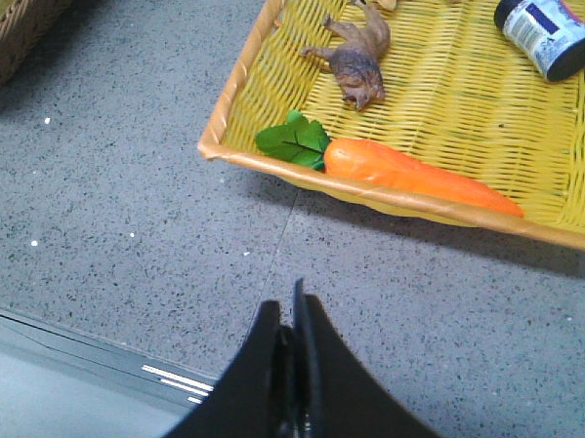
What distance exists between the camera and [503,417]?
11.58 inches

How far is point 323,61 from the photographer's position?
1.381 feet

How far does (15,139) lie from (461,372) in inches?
15.37

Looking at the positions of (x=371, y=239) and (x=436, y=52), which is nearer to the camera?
(x=371, y=239)

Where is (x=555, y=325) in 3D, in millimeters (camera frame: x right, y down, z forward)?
(169, 69, 319)

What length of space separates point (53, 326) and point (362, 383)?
30.9cm

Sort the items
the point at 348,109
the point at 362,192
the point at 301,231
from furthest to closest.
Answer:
the point at 348,109, the point at 301,231, the point at 362,192

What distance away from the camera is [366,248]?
1.144 ft

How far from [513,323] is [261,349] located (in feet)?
0.917

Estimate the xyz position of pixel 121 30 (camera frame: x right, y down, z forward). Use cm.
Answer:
(-16.7, -18.4, 46.5)

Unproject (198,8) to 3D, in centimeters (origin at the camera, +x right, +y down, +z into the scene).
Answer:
(-9.4, -21.3, 47.9)

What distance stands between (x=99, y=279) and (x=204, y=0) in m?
0.305

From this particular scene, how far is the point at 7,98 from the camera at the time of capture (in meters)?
0.427

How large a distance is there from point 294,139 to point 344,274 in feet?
0.332

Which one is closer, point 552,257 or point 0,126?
point 552,257

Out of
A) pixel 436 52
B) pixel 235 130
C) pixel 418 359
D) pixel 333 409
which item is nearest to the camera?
pixel 333 409

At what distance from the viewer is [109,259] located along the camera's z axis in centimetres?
35.1

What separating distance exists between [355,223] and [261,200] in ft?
0.242

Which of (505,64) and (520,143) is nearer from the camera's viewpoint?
(520,143)

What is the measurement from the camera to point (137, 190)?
0.379 m

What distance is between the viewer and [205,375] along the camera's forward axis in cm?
31.1

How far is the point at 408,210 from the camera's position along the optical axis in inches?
11.59

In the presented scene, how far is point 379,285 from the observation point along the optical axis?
0.335 m
